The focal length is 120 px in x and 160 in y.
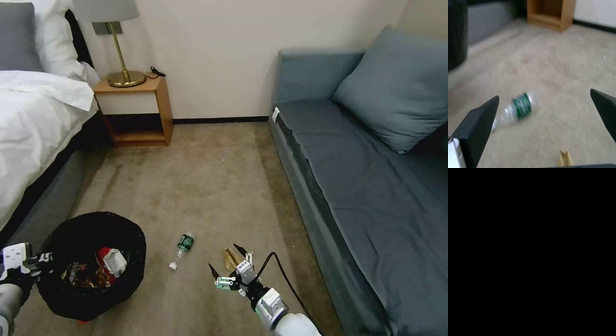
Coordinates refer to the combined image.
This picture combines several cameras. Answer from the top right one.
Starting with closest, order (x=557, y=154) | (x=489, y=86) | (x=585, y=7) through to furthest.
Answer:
(x=557, y=154) < (x=489, y=86) < (x=585, y=7)

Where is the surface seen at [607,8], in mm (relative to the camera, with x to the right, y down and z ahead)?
(712, -535, 1047)

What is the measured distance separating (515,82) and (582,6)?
1.040 metres

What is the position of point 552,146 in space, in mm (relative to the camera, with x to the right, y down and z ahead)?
(64, 146, 355)

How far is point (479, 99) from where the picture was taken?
1.599ft

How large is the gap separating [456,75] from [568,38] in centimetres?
85.3

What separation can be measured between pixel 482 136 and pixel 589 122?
0.412 metres

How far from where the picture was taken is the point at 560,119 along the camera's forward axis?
42.1cm

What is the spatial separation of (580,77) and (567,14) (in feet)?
2.242

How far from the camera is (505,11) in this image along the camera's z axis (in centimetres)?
109.8

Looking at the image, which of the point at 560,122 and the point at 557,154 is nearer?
the point at 557,154

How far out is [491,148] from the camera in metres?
0.349

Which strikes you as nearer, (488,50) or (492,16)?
(488,50)

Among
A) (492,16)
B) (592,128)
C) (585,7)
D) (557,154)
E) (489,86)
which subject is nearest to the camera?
(557,154)

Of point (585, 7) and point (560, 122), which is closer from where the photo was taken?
point (560, 122)

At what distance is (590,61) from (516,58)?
474mm

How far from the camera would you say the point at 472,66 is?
65.6 centimetres

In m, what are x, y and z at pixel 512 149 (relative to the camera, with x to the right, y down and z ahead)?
(-0.059, 0.149, 0.348)

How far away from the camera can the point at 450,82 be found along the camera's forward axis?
56.1 centimetres

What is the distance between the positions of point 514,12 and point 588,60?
893 millimetres

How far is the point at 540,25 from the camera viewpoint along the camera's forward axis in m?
1.187

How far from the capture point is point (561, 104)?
47.3 centimetres

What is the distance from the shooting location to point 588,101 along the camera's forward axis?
484 millimetres
